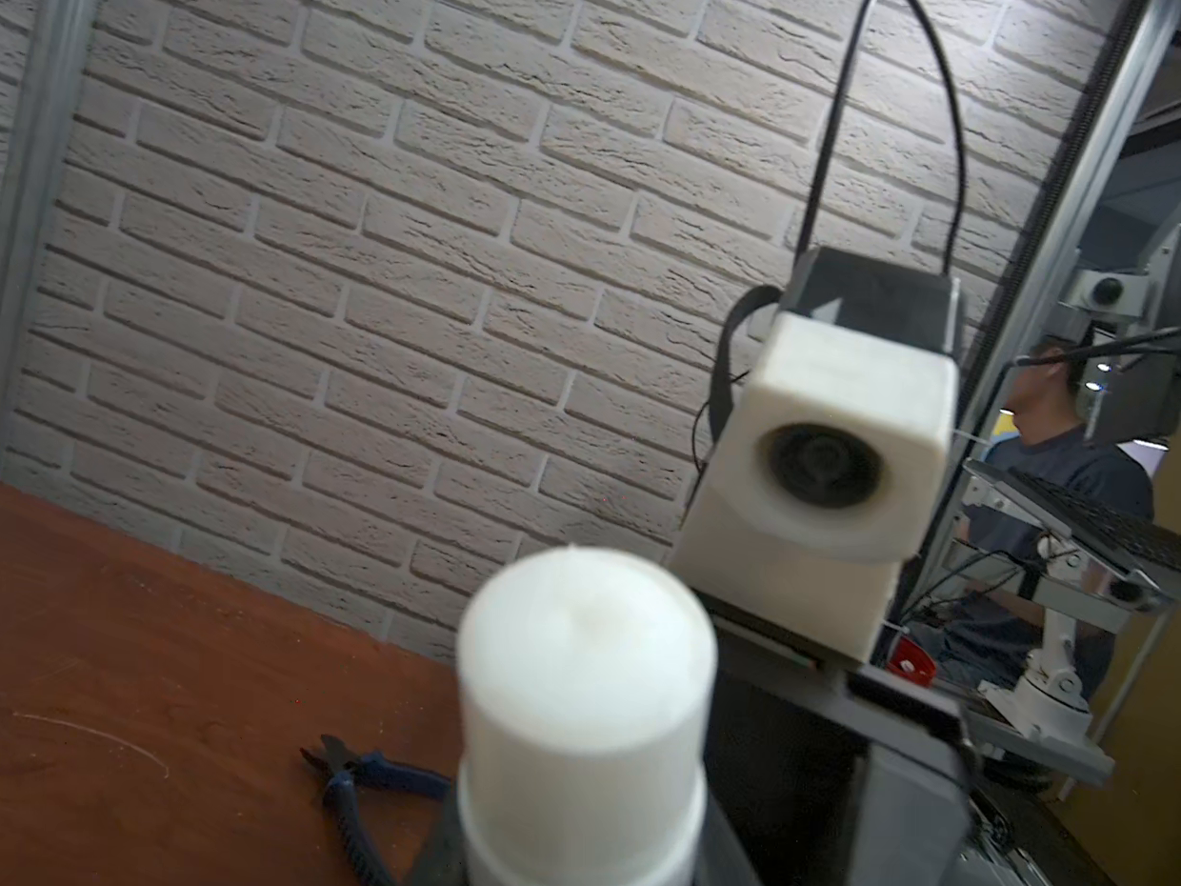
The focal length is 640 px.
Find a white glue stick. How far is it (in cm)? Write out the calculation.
Position in the image: (586, 646)
Endpoints: (463, 759), (700, 761)
Size in pixels = sqrt((700 - 463)**2 + (761 - 759)**2) = 237 px
Real size ~ 2.2 cm
Depth = focal length * real size / size in pixels = 640 * 2.2 / 237 = 5.9 cm
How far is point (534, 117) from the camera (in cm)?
65.9
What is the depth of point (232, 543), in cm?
75.4
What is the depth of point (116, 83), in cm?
68.8
